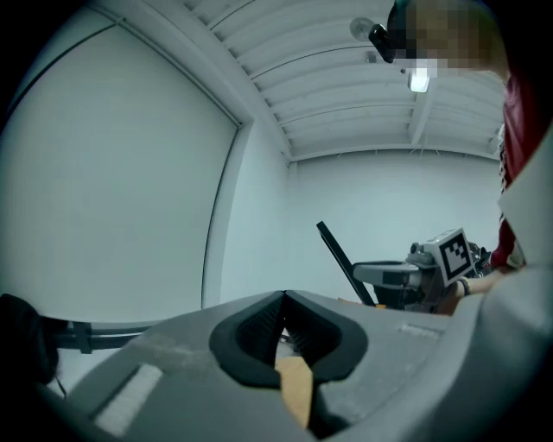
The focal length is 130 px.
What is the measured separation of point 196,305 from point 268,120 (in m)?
1.99

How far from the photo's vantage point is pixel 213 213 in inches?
40.54

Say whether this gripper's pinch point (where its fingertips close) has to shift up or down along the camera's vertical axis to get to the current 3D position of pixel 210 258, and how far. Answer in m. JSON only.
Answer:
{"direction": "down", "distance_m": 0.229}

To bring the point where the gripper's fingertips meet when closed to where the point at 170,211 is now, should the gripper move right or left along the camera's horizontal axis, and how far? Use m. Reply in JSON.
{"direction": "left", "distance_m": 0.713}

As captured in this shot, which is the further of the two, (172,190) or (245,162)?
(245,162)

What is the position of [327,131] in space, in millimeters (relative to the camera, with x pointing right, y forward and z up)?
(671, 1525, 1258)

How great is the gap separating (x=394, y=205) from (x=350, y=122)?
1.20 metres

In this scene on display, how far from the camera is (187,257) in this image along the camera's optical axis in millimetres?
803

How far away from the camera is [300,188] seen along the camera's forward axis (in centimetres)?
187.2

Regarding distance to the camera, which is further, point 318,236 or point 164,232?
point 318,236

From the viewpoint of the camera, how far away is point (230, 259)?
0.93 meters

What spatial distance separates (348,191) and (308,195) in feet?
1.78

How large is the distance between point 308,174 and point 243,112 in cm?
120.3

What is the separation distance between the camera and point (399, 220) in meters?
1.23

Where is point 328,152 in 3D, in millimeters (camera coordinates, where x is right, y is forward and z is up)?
(726, 1679, 1014)

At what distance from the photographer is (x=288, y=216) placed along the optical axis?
1845mm

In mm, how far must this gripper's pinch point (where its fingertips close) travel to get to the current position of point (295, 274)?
1626

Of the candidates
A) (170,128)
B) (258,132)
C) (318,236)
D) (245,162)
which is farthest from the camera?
(318,236)

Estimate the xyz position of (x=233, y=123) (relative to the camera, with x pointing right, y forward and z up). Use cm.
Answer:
(-48.9, 118.6, 108.3)

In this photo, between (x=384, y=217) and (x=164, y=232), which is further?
(x=384, y=217)

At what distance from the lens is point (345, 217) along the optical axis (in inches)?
59.96

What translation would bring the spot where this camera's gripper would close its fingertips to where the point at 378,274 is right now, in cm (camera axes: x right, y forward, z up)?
(15.0, 5.7, -2.8)

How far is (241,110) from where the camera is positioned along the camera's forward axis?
3.512ft

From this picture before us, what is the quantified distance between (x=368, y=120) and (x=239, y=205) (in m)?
1.87

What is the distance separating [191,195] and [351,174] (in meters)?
1.87

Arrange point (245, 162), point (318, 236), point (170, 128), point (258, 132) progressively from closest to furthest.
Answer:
point (170, 128), point (245, 162), point (258, 132), point (318, 236)

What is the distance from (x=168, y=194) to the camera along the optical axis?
2.285ft
